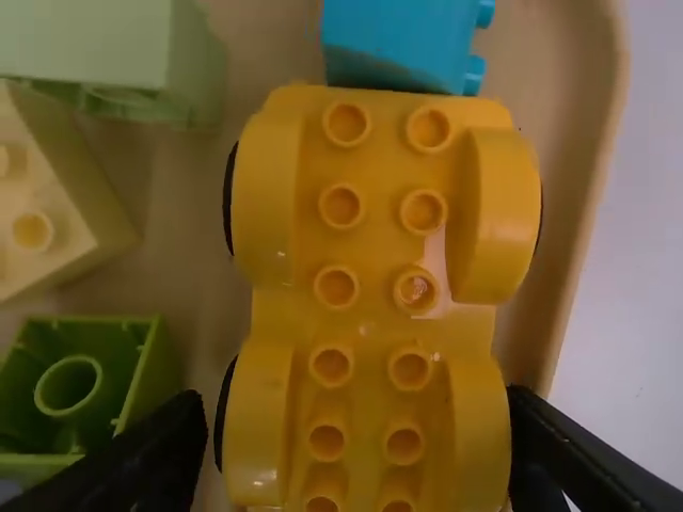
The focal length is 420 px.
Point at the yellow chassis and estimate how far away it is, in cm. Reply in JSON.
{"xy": [374, 278], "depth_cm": 7.7}
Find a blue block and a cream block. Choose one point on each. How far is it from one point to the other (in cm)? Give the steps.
Blue block: at (394, 44), depth ≈ 7.5 cm
Cream block: at (65, 204), depth ≈ 8.4 cm
Offset across the image ≈ 7.2 cm
Depth offset = 8.4 − 7.5 = 0.9 cm
Distance = √(offset across the image² + depth offset²) = √(7.2² + 0.9²) = 7.3 cm
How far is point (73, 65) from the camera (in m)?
0.07
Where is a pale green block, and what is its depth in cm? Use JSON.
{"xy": [85, 44], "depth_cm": 7.2}
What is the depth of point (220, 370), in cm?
10.8
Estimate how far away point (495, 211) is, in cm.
6.7
